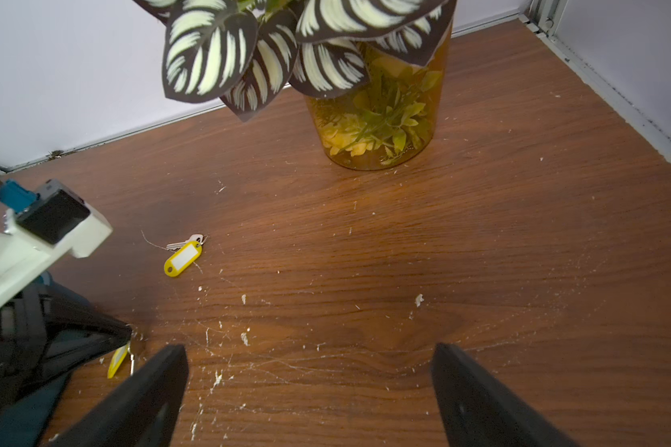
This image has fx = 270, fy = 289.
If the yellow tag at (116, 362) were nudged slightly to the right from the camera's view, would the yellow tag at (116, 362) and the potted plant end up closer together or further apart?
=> closer together
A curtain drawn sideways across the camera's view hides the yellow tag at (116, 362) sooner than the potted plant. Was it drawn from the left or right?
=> left
